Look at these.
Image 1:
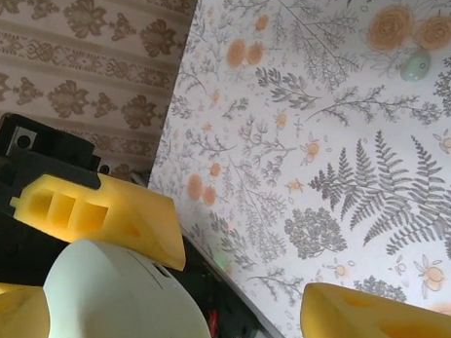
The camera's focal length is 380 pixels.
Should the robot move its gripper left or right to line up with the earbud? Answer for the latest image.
right
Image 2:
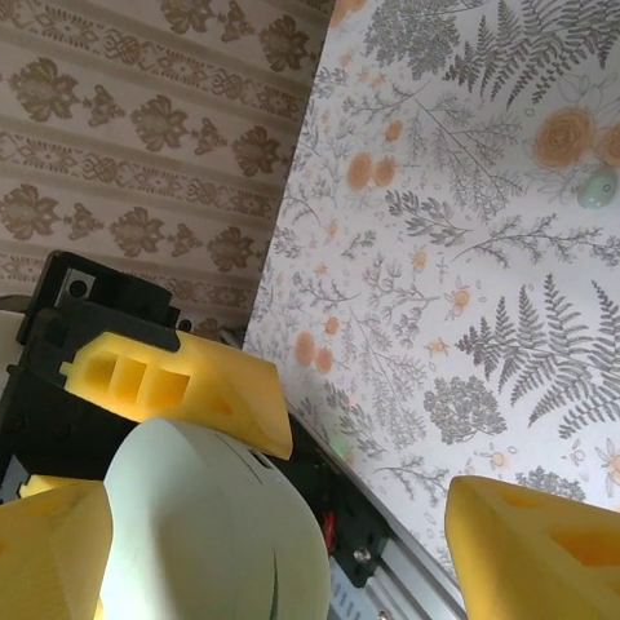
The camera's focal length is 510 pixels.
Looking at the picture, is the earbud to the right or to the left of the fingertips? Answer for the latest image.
right
